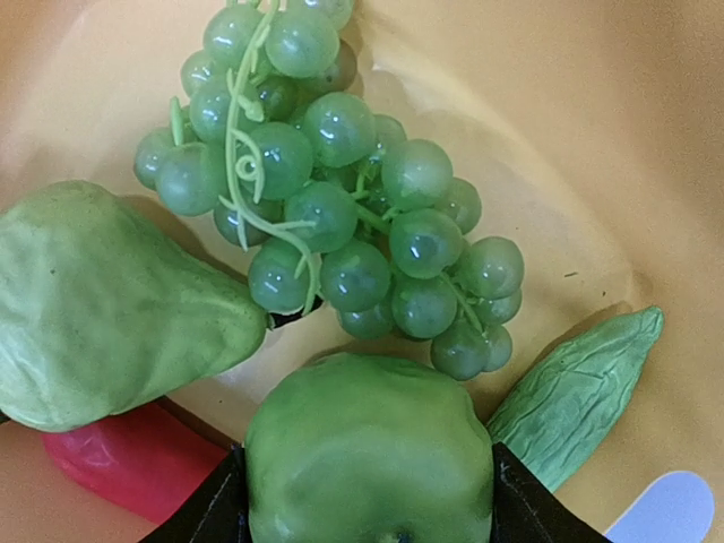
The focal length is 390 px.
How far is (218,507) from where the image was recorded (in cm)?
6.7

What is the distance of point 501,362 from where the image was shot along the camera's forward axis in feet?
0.388

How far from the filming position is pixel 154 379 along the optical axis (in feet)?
0.269

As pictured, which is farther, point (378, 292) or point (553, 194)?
point (553, 194)

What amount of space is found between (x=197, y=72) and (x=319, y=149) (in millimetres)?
47

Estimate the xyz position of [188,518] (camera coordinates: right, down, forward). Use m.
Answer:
(-0.034, 0.049, 0.059)

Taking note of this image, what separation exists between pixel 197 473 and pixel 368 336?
0.077 meters

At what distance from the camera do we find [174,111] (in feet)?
0.275

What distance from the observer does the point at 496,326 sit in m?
0.112

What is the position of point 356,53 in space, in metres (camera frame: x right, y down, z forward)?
(-0.002, -0.068, 0.109)

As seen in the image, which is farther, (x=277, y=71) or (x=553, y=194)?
(x=553, y=194)

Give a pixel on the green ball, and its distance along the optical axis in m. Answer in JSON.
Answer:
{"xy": [368, 447], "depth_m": 0.071}

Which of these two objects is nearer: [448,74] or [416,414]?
[416,414]

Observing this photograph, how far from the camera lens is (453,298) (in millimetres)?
101

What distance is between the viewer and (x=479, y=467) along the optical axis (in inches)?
2.98

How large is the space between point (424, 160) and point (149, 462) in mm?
125

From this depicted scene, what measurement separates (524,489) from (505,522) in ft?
0.051

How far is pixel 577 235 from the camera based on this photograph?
130 millimetres
